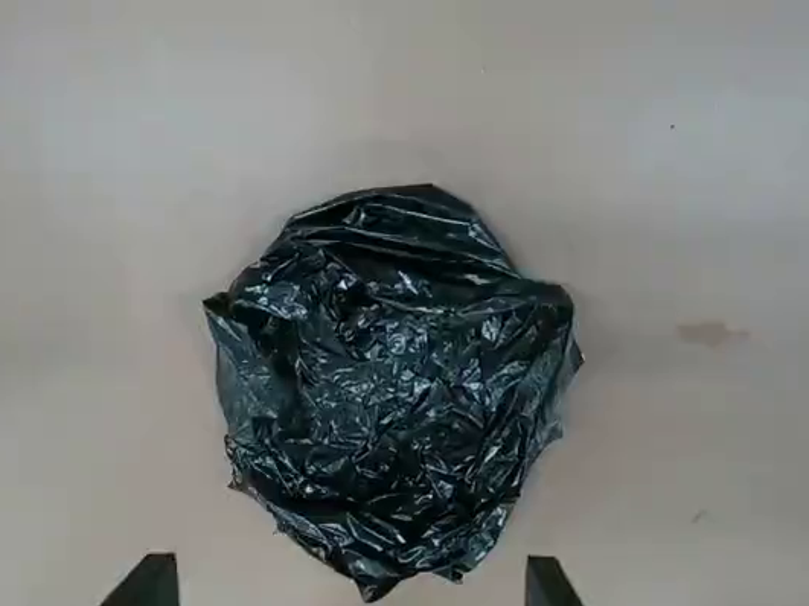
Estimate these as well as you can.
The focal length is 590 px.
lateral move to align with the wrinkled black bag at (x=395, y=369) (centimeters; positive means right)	0.9
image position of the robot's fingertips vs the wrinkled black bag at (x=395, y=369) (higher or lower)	lower
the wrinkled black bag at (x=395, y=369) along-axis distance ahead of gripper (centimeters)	41.7
